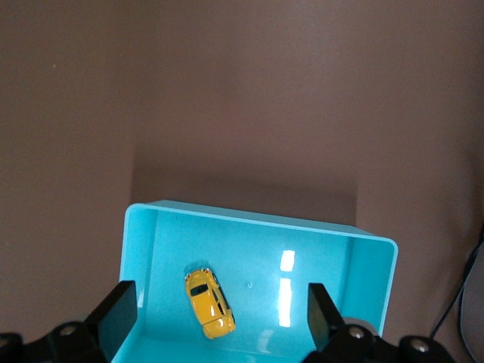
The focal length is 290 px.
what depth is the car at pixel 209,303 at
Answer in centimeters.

The car at pixel 209,303 is at a depth of 41.3 centimeters.

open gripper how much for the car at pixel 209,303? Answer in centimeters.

Side to side, the width of the car at pixel 209,303 is about 4.6 centimeters.

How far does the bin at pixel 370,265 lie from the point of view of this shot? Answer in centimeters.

In this image, the depth of the bin at pixel 370,265 is roughly 39.4 centimeters.

